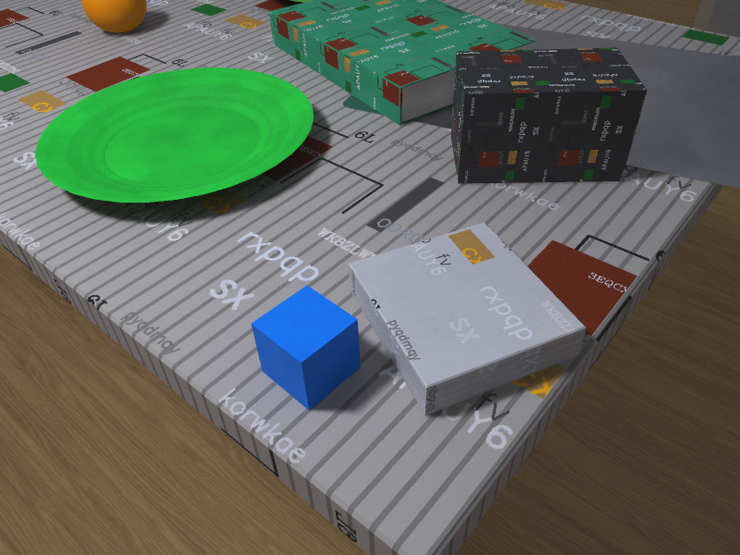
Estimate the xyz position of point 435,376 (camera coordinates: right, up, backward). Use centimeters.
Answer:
(3.0, -4.6, -28.5)

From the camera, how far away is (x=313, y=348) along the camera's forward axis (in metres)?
0.28

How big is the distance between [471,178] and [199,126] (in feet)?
0.77

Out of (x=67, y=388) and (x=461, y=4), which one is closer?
(x=461, y=4)

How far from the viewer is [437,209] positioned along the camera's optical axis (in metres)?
0.42

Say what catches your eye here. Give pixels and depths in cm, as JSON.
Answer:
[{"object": "book", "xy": [388, 49], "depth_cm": 54.2}, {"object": "plate", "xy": [174, 135], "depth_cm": 50.1}]

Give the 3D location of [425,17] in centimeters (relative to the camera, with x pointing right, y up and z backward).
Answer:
(5.5, 25.5, -59.8)

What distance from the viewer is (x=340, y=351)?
29.7cm

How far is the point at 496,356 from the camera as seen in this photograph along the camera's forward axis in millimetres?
292

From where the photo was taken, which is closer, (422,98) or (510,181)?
(510,181)

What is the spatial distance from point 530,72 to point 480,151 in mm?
61

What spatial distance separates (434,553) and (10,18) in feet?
2.60

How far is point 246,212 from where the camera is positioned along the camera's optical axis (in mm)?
425

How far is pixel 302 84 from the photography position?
0.57 m

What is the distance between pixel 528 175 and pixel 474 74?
80mm

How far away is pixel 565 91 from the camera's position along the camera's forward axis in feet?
1.29

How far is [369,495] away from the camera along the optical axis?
267 millimetres
